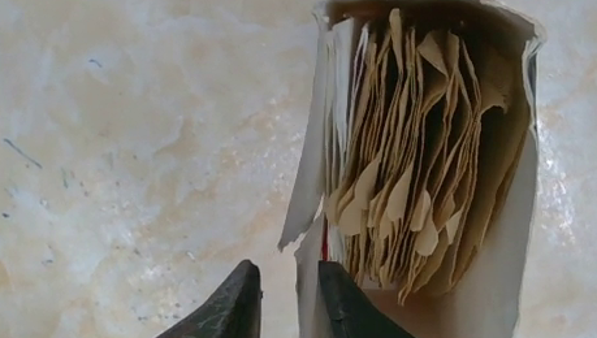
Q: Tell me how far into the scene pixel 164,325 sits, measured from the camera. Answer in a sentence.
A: I'd estimate 12.4 in.
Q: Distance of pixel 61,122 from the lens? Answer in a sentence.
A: It's about 11.5 in away.
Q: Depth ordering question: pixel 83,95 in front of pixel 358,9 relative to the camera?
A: No
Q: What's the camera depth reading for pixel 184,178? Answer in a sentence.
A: It's roughly 11.4 in from the lens.
